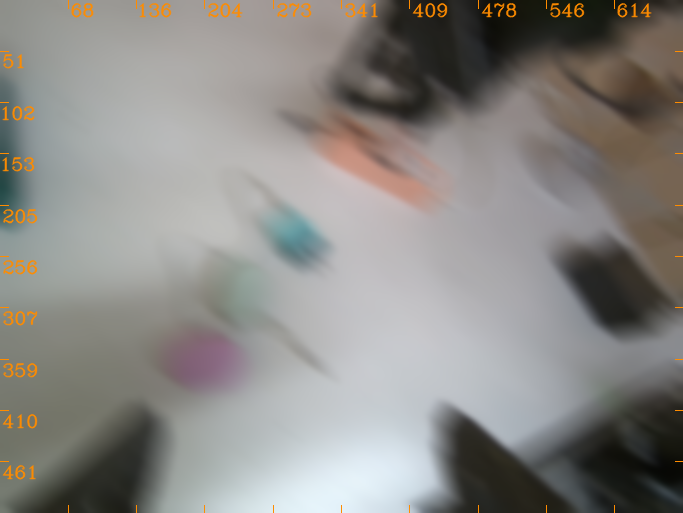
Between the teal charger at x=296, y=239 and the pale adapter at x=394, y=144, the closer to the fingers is the teal charger.
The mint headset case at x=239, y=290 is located 18.2 centimetres from the end effector's fingertips.
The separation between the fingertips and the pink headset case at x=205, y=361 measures 16.6 centimetres.
